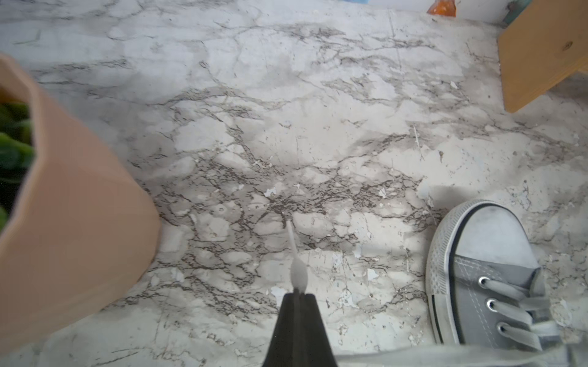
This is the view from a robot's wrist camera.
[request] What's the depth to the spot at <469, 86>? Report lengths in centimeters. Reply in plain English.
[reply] 29.5 centimeters, roughly.
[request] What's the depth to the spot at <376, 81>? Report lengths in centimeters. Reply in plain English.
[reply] 27.7 centimeters, roughly.
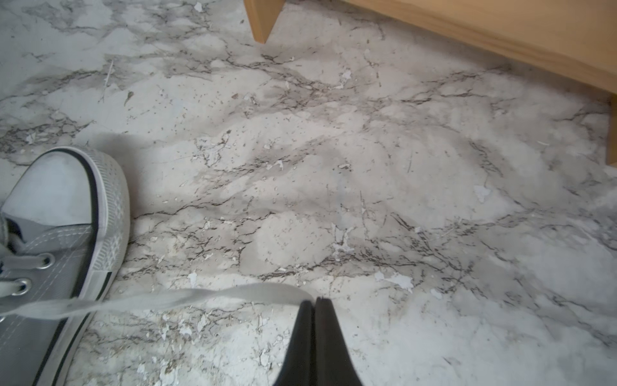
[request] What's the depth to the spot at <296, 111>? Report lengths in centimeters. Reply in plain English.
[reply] 21.4 centimeters, roughly.
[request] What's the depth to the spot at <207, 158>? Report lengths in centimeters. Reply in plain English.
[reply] 20.3 centimeters, roughly.
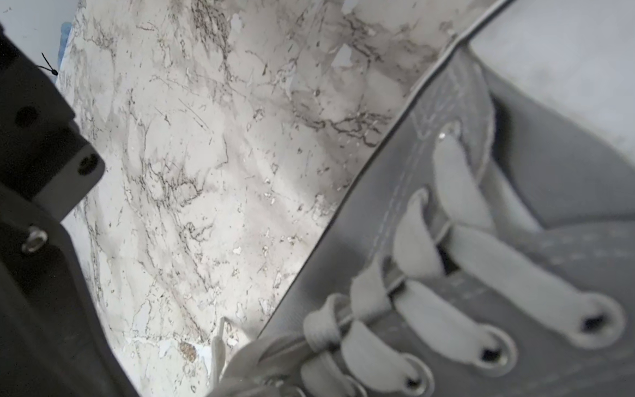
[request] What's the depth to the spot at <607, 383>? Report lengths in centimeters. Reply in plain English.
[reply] 7.2 centimeters, roughly.
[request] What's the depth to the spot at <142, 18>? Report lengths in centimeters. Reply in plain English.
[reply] 30.9 centimeters, roughly.
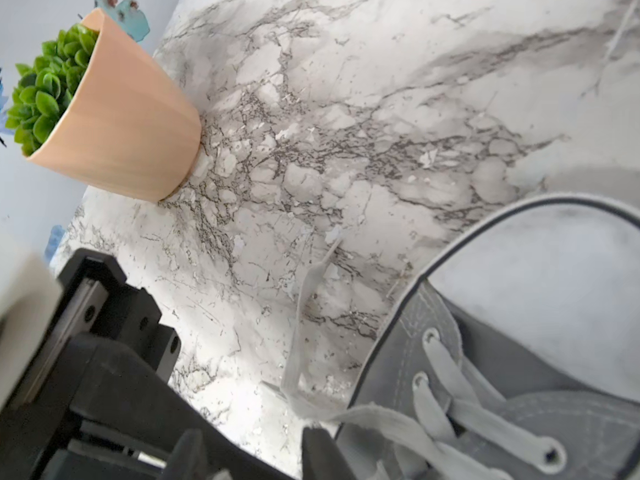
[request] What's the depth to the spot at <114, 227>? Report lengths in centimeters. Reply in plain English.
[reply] 40.1 centimeters, roughly.
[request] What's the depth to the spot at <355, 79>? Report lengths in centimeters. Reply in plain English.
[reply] 27.4 centimeters, roughly.
